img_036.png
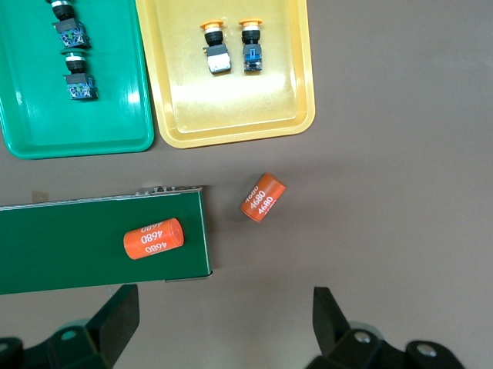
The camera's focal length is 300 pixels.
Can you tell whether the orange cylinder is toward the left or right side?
left
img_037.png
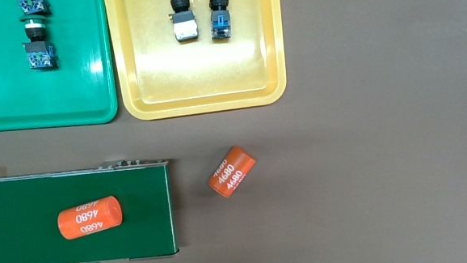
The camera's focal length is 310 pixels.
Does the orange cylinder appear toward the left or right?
left
